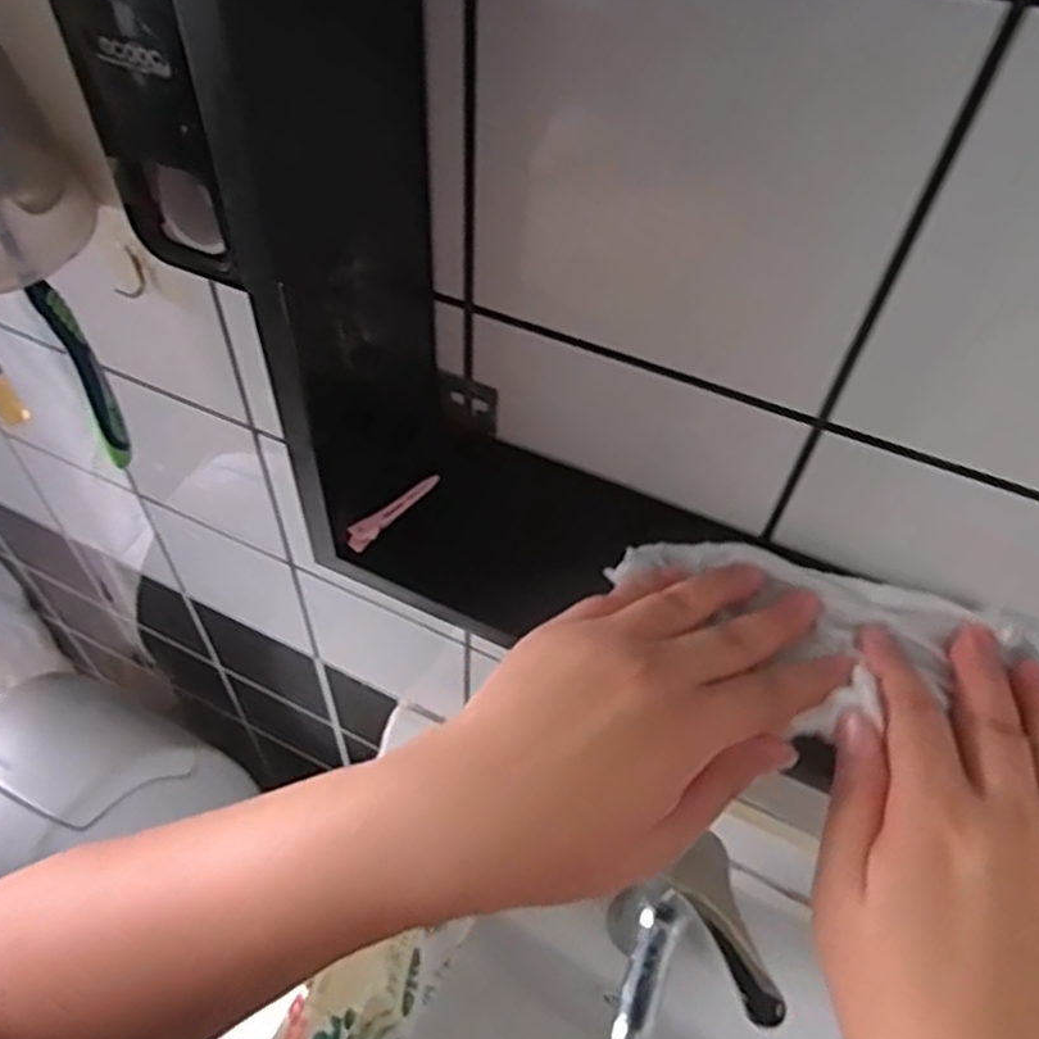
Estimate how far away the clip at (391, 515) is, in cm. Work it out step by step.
Opposite edges: (349, 550), (436, 474)
True size ≈ 5.3 cm
Size in the image = √((436 - 349)² + (550 - 474)²) = 116 px
Focal length ≈ 860 px
Depth = focal length · true size / size in the image = 860 · 5.3 / 116 = 39.3 cm
